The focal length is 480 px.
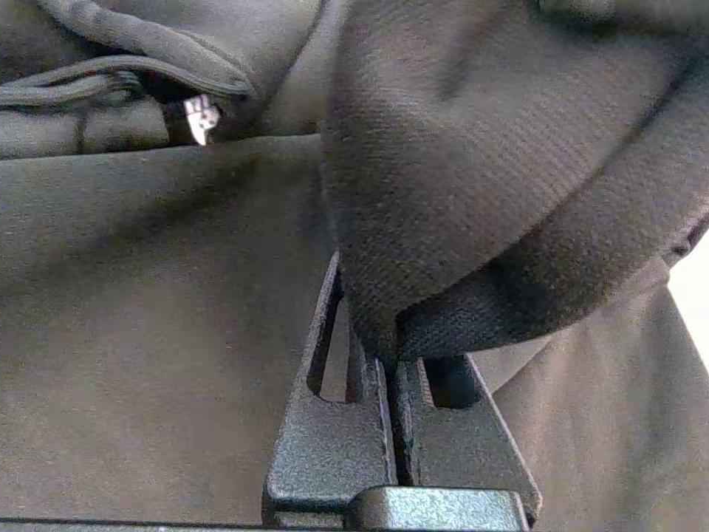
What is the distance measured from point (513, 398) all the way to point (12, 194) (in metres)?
0.28

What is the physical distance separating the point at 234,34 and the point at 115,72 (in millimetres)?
56

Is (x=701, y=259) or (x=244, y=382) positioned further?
(x=701, y=259)

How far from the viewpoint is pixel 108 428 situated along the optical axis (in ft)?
0.57

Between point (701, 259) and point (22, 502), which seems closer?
point (22, 502)

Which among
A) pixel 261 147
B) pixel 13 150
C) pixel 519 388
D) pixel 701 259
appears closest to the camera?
pixel 13 150

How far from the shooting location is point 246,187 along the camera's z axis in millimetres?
205

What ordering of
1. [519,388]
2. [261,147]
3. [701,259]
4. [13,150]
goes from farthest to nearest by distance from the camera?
[701,259], [519,388], [261,147], [13,150]

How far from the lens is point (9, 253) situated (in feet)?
0.48

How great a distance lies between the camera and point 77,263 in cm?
16.5

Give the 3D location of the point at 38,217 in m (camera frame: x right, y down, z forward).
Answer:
(-0.104, -0.016, 0.151)

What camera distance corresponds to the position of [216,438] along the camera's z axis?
7.46 inches

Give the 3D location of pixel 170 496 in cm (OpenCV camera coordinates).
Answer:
(-7.1, 8.9, 17.7)

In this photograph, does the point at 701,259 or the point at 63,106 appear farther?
the point at 701,259

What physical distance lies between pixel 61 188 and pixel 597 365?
34.2 cm

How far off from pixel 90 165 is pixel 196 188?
0.131ft

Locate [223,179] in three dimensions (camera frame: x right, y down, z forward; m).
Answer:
(-0.055, -0.036, 0.196)

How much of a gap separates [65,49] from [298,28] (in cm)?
10.3

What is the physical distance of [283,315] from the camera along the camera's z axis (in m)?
0.21

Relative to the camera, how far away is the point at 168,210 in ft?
0.60

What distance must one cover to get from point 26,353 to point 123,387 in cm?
3.5

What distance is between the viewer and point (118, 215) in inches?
6.63

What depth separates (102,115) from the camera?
6.57 inches
